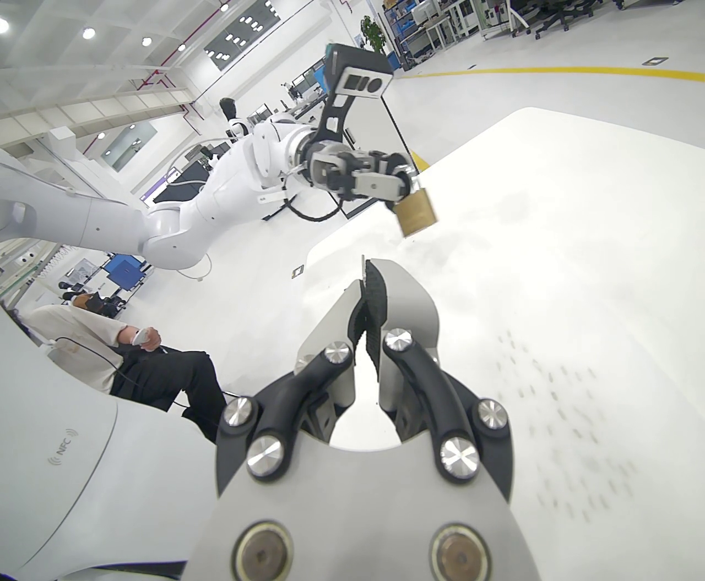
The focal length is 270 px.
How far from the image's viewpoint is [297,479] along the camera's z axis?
0.055 metres

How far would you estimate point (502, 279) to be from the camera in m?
0.304

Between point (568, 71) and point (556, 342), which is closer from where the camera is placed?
point (556, 342)

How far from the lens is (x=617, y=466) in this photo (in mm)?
157

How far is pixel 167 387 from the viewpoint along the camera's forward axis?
3.485 feet

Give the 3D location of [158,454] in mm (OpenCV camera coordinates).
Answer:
(-261, 235, 322)

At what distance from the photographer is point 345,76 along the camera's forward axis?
255 millimetres

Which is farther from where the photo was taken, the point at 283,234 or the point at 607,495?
the point at 283,234

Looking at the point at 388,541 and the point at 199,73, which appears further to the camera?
the point at 199,73

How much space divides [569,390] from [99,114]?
6637mm

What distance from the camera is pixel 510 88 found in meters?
2.448

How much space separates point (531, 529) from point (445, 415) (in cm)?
19.1

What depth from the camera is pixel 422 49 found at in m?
4.929

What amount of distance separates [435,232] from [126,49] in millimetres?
6520

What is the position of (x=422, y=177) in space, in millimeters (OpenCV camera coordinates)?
(147, -220, 590)

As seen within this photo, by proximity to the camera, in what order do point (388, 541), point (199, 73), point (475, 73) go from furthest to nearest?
point (199, 73) → point (475, 73) → point (388, 541)

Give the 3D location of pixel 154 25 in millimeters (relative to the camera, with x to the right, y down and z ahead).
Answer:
(-3385, -4179, 3919)

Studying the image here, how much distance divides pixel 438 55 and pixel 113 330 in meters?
6.453

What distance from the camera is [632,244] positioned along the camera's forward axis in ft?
0.805

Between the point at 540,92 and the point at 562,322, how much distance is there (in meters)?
2.720

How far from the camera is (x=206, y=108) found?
5533 millimetres

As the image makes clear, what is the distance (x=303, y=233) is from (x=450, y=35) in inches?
194.07

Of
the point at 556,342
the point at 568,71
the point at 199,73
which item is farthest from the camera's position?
the point at 199,73
